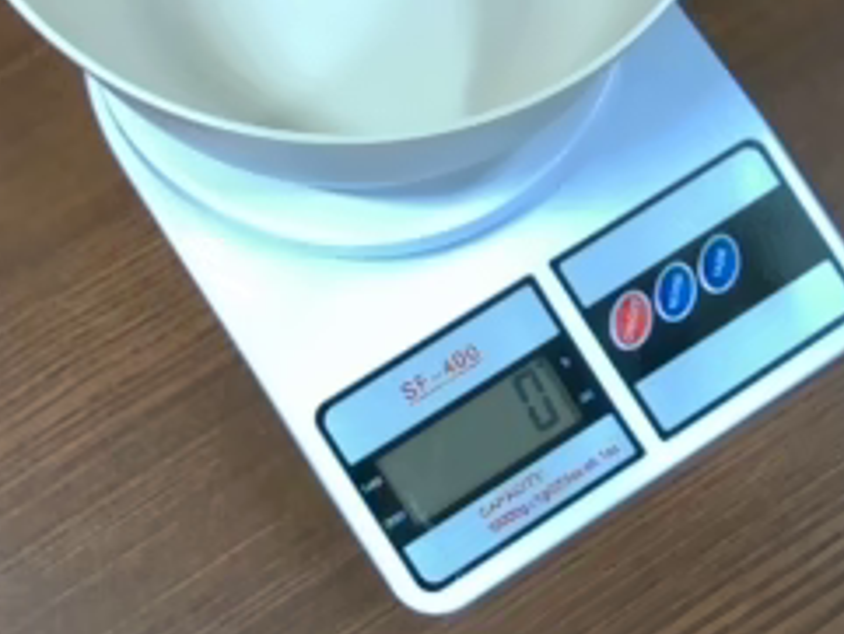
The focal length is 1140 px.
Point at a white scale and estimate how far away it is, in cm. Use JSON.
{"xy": [513, 331], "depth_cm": 29.4}
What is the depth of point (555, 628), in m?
0.30
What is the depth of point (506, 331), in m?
0.29
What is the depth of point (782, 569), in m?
0.31
